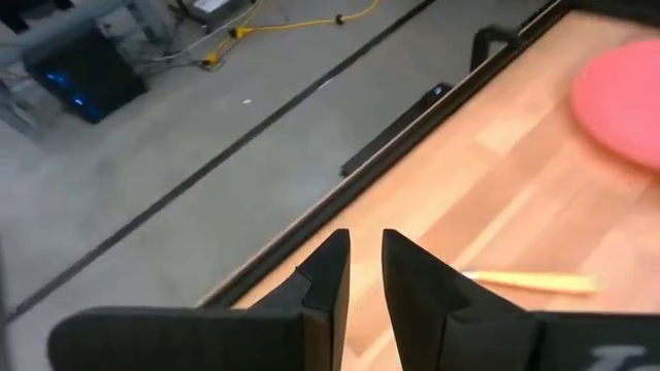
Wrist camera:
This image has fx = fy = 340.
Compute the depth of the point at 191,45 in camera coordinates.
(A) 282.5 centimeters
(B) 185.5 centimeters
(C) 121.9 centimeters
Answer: (A) 282.5 centimeters
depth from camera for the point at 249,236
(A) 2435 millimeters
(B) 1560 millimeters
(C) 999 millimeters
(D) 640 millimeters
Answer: (B) 1560 millimeters
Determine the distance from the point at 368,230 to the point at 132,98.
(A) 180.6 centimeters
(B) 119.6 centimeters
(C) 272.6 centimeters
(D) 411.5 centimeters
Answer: (C) 272.6 centimeters
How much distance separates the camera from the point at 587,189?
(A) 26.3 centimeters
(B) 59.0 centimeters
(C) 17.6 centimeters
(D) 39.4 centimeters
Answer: (D) 39.4 centimeters
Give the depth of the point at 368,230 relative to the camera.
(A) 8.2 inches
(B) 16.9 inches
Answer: (B) 16.9 inches
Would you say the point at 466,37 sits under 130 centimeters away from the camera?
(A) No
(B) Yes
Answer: (A) No
